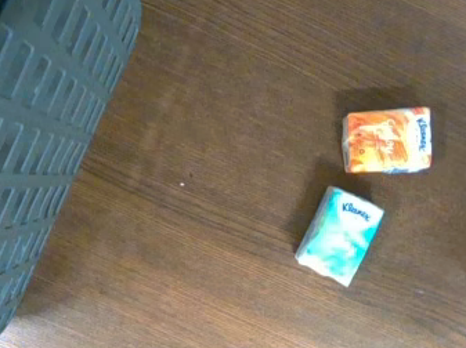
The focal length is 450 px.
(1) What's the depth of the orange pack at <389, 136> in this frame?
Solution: 39.5 cm
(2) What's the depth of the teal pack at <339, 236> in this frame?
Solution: 39.3 cm
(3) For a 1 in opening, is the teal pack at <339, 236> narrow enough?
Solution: No
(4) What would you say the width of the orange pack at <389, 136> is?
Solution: 7.6 cm
